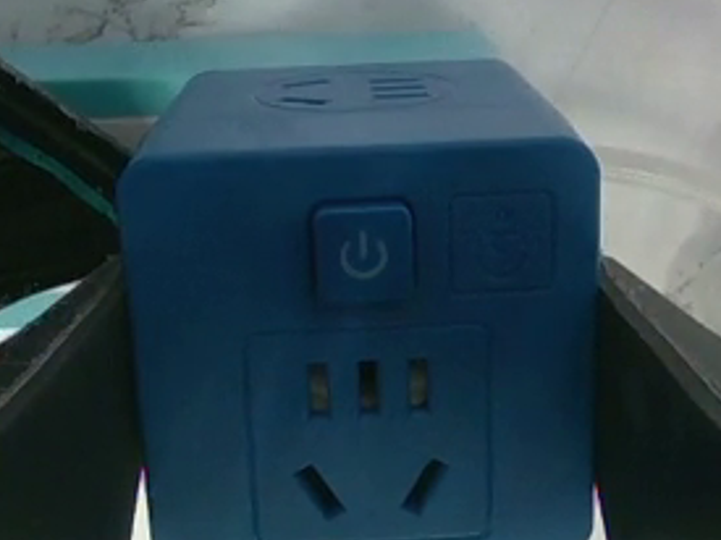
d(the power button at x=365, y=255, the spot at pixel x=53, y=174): 6.1 centimeters.
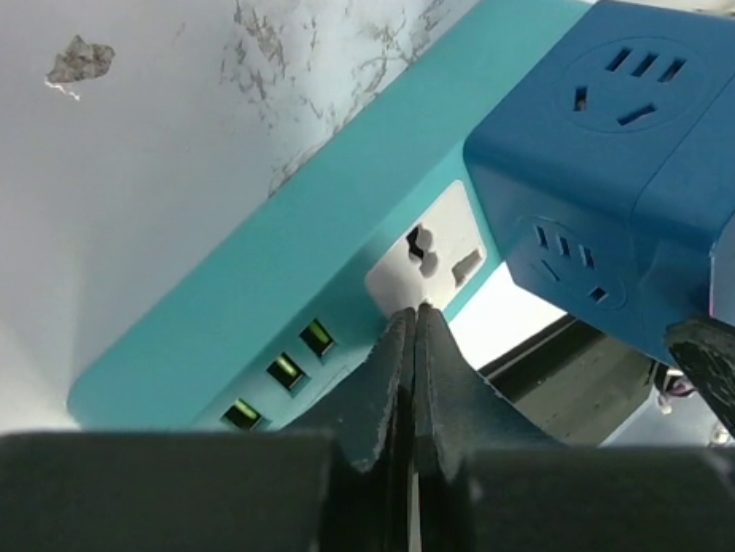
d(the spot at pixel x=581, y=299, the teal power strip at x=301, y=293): 6.9 centimeters.
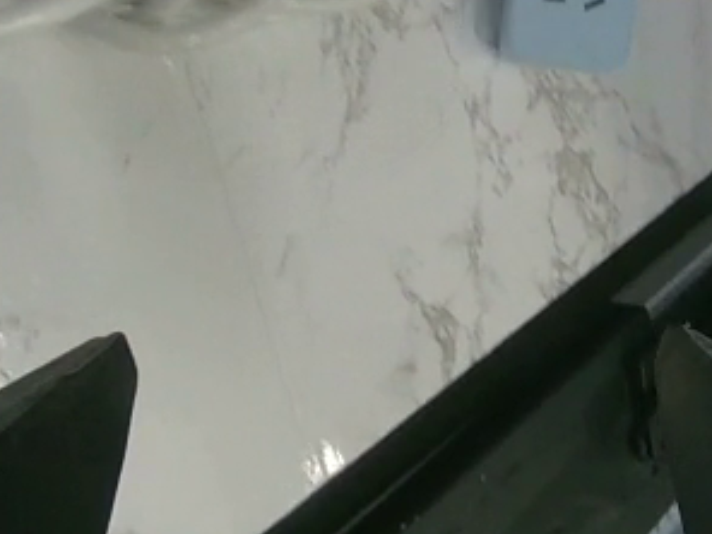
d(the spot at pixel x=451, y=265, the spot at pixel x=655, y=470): 19.1 centimeters.
